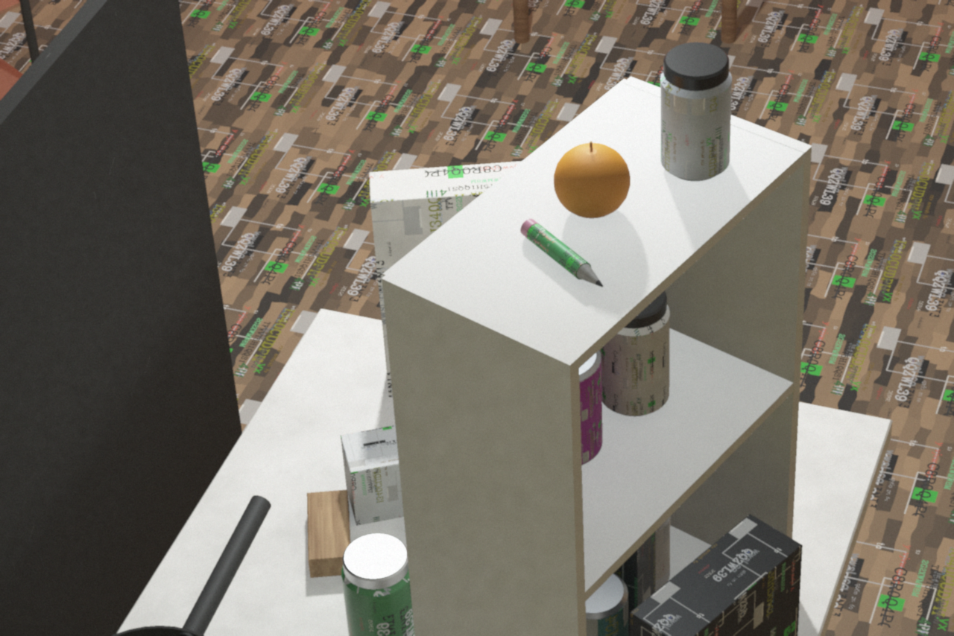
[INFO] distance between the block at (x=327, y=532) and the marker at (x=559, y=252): 2.1 feet.
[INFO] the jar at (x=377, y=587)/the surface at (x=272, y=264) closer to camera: The jar at (x=377, y=587).
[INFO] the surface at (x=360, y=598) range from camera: 7.6 feet.
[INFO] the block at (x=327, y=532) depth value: 8.3 feet.
